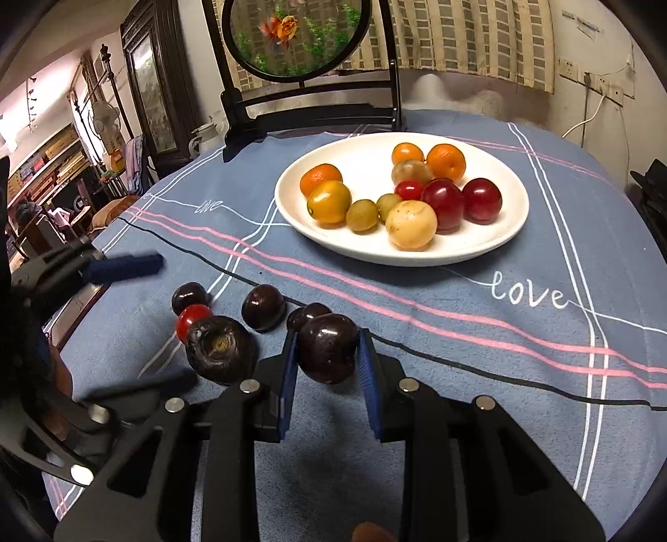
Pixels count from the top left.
Work out how far the spot at pixel <543, 238> is from the camera's viewpoint. No need to be exact. -> Close to 7 in.
The spot at pixel <314, 154> vs the spot at pixel <153, 282>, which is nearer the lens? -> The spot at pixel <153, 282> sits closer.
If you stretched a string from the spot at pixel <434, 166> straight to the spot at pixel <490, 158>, how long would it be? No need to be exact. -> That's roughly 3 in.
Depth to the spot at pixel <189, 345>, please. No need to be exact. -> Maybe 6 in.
Which object lies further away from the lens, the spot at pixel <490, 158> or the spot at pixel <477, 381>? -> That would be the spot at pixel <490, 158>.
The spot at pixel <434, 166> closer than 5 in to the lens? -> No
What's the distance between the spot at pixel <543, 238> and the spot at pixel <153, 282>? No need to be exact. -> The distance is about 16 in.
